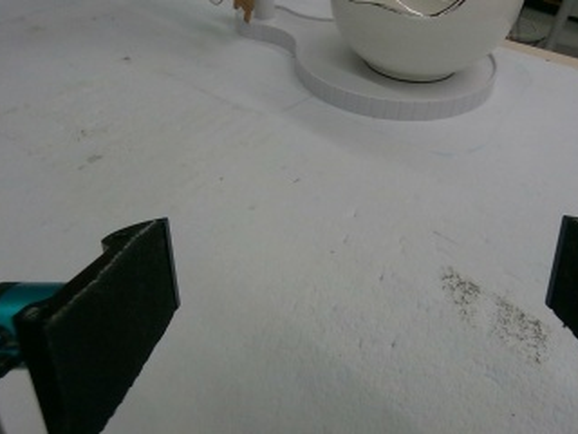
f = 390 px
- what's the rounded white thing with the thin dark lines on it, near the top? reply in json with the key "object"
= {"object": "bowl"}
- Which one is deeper in the image, the surface at (542, 331) or the bowl at pixel (428, 31)?
= bowl at pixel (428, 31)
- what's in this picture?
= a robot gripper's black fingers over a scuffed white surface with some dark specks, and a rounded white vessel on a pale curvy base at the back.
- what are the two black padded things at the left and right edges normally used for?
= they're gripper fingers, used for grasping and holding objects.
